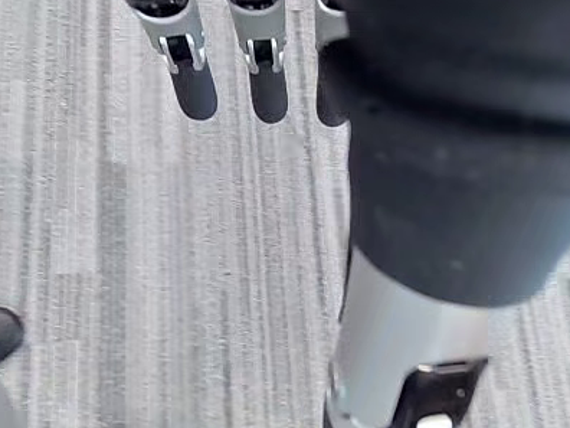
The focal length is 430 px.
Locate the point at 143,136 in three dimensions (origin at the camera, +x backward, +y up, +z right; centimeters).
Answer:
(-60.1, 10.6, -18.9)

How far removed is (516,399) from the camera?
26.19 inches

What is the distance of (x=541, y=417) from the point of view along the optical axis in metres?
0.671

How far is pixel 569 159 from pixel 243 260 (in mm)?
565

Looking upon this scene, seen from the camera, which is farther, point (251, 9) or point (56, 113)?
point (56, 113)

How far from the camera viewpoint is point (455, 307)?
6.5 centimetres

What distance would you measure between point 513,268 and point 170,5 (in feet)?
0.307

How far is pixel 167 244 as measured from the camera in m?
0.582

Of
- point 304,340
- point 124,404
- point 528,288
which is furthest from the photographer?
point 304,340

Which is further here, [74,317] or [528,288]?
[74,317]

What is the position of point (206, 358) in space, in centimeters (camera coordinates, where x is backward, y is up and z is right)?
(-56.8, -18.0, -9.6)

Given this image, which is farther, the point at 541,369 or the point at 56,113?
the point at 541,369

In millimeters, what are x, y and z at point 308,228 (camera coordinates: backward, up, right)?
(-630, -20, 36)

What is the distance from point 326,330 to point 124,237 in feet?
0.963

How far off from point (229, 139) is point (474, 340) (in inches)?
22.30

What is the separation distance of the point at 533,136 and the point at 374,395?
0.083m

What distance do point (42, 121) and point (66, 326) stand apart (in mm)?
255

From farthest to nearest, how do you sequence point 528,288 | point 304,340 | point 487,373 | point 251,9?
point 487,373 > point 304,340 > point 251,9 > point 528,288

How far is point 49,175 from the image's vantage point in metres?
0.565

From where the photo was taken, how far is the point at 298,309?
23.87 inches

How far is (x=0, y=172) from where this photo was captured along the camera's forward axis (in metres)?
0.553

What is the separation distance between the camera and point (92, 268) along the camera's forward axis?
55.8cm

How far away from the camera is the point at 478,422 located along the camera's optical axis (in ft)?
2.105
